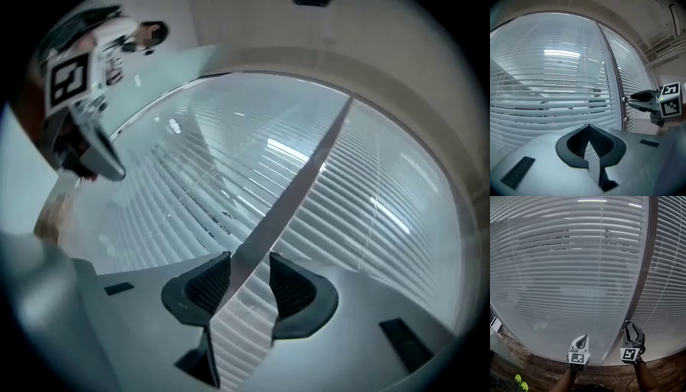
[request] Compute the depth of the mullion at pixel 307,173 in camera coordinates. A rough figure will do.
[reply] 19 cm
[request] pixel 237,283 vs pixel 157,246, which is further away
[reply] pixel 157,246
[request] Work out how far pixel 319,201 is from pixel 272,113. A rough figure will do.
[reply] 30 cm
